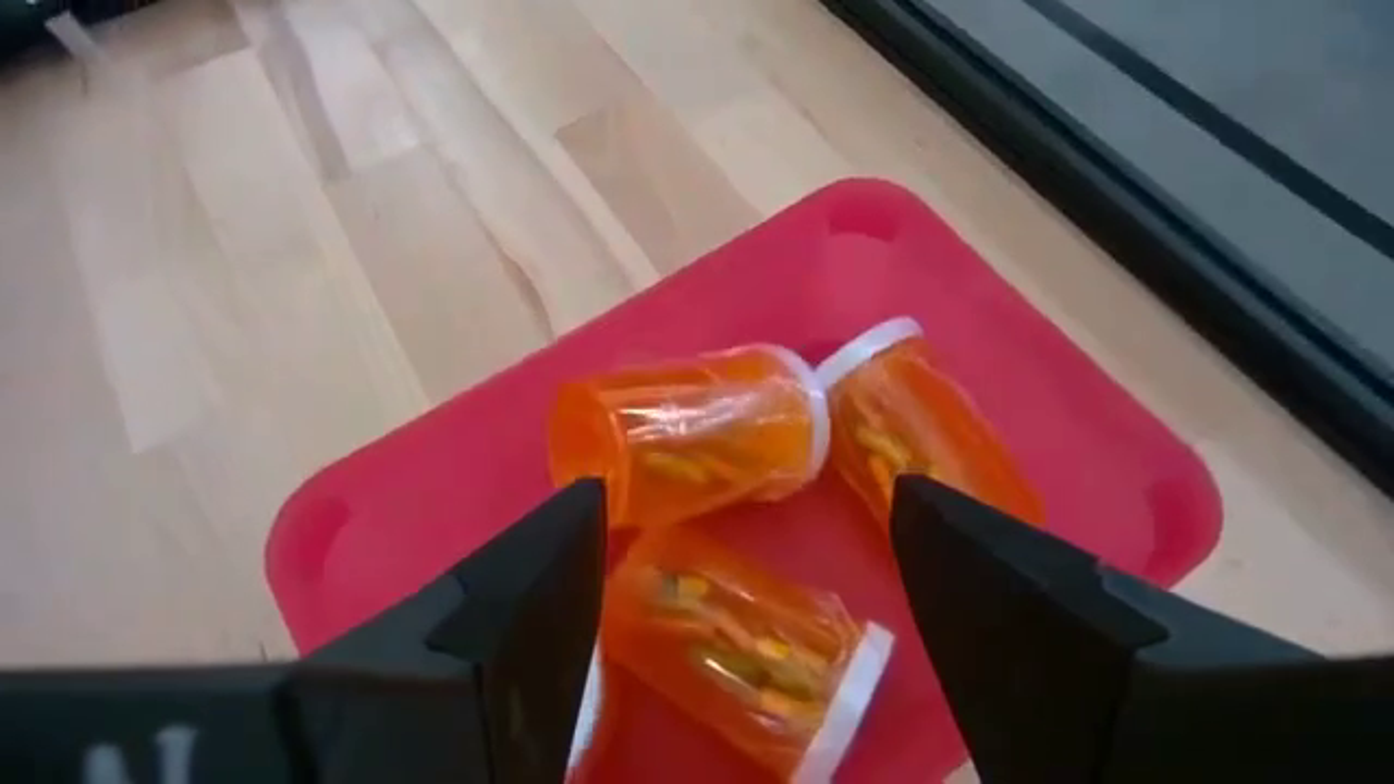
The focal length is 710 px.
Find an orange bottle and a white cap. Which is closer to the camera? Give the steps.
Orange bottle: pixel (700, 432), depth ≈ 17.9 cm
White cap: pixel (894, 329), depth ≈ 20.5 cm
Compare the depths: 17.9 < 20.5
Closer to the camera: orange bottle
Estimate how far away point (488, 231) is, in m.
0.280
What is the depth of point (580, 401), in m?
0.179
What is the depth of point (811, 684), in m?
0.161
